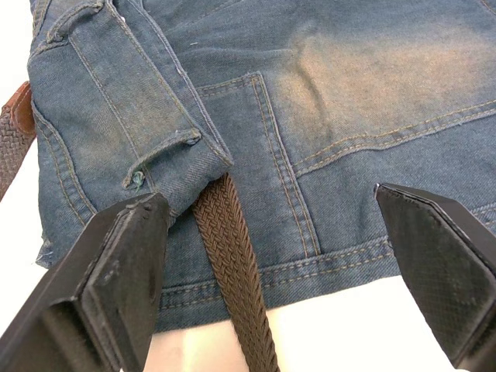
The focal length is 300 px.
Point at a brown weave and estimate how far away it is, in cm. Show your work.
Location: (219, 217)
Edges: (219, 283), (257, 271)
Span in pixels = √((257 - 219)² + (283 - 271)²) = 40 px
Actual span ≈ 2.0 cm
Distance from the camera = focal length × actual span / span in pixels = 300 × 2.0 / 40 = 15.0 cm
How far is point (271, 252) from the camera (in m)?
0.15
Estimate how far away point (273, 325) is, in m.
0.14
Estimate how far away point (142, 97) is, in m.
0.19
